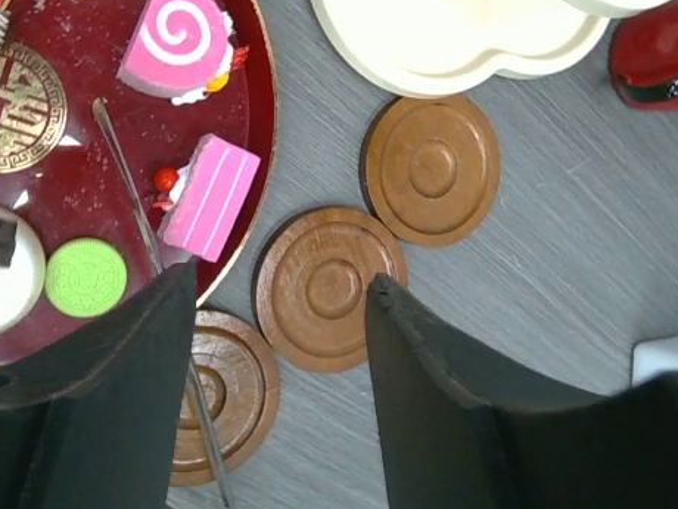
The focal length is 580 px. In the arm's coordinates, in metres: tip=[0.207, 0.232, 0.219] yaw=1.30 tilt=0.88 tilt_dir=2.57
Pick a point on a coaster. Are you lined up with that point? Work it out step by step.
Coaster: at (330, 289)
Where the gripper would land if lowered straight down: (175, 234)
Error right in the image ≈ 0.105 m
Error up in the image ≈ -0.040 m
Image right, in the arm's axes = (cos(yaw), sin(yaw)) = (cos(1.30), sin(1.30)) = (0.267, 0.964)
Image up, in the arm's axes = (-sin(yaw), cos(yaw)) = (-0.964, 0.267)
Move = error right × image right + error up × image up = 0.105 × (0.267, 0.964) + (-0.040) × (-0.964, 0.267) = (0.067, 0.091) m
New position = tip + move = (0.207, 0.232) + (0.067, 0.091) = (0.274, 0.323) m
Distance to move = √(0.067² + 0.091²) = 0.113 m
Lined up (within 0.02 m)? 0.113 ≥ 0.02, so no
